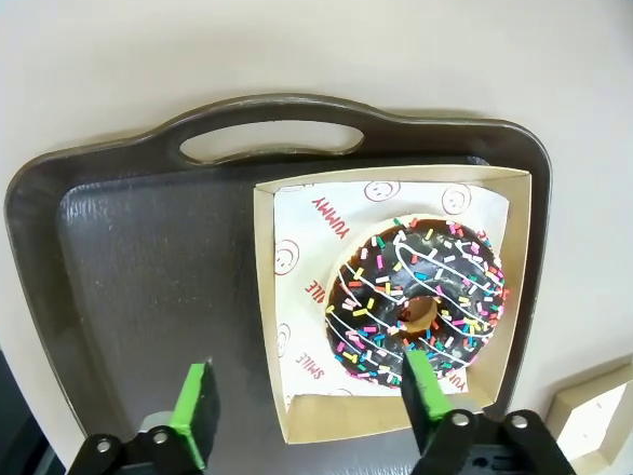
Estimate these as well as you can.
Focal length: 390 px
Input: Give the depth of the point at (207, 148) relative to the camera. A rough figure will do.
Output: Depth: 0.18 m.
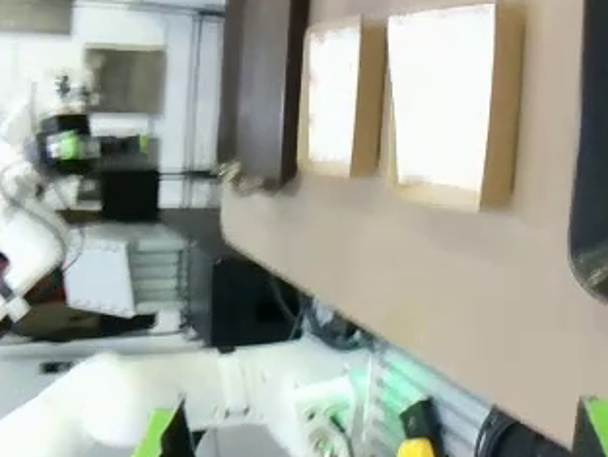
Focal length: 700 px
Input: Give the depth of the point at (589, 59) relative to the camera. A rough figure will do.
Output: Depth: 0.36 m.
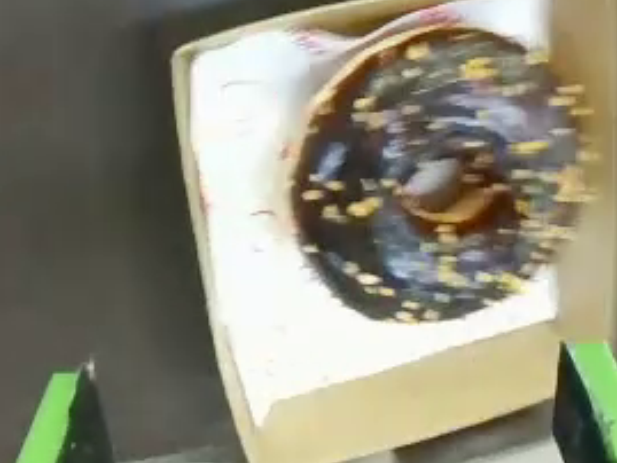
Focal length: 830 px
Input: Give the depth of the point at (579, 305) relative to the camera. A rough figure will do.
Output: Depth: 0.28 m.
